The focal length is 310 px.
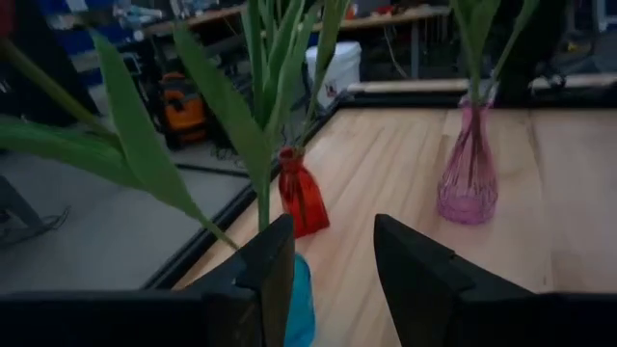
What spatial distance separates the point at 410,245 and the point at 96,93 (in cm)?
498.1

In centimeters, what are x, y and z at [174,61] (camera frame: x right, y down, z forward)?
(-149.0, -125.6, 338.8)

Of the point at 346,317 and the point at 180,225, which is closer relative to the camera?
the point at 346,317

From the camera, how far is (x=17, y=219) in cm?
215.8

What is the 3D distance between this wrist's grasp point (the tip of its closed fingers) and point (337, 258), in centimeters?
27.1

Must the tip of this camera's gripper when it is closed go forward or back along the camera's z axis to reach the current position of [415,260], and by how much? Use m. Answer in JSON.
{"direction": "back", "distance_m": 0.036}

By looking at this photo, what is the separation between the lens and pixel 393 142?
1.893ft

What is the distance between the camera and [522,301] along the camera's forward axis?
43 mm

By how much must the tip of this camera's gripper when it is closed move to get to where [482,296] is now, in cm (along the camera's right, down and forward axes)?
(2.1, 0.3, -5.4)

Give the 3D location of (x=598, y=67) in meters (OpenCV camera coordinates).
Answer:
(2.126, -0.801, 2.287)

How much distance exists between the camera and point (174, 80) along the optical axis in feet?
9.052

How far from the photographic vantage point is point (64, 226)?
2.133 m

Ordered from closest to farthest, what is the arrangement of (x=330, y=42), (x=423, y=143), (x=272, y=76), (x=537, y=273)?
(x=272, y=76), (x=330, y=42), (x=537, y=273), (x=423, y=143)

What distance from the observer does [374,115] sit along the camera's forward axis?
0.695 metres

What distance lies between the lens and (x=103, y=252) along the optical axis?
1.800m

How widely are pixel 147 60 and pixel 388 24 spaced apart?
2542 mm

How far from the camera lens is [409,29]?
282.3cm

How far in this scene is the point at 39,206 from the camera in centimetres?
242.3

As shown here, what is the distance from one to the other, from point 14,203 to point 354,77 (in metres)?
2.602

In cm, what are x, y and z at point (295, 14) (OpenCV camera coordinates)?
(-0.8, -9.0, 17.3)

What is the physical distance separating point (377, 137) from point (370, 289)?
346 mm

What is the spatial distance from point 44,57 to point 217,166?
285.7cm

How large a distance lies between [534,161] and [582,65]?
276.2 centimetres

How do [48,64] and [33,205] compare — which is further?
[48,64]

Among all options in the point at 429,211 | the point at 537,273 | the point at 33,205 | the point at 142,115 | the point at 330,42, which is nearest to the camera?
the point at 142,115

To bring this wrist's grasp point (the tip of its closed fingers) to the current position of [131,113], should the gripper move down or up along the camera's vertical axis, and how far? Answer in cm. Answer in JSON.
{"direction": "up", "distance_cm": 4.6}

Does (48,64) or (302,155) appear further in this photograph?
(48,64)
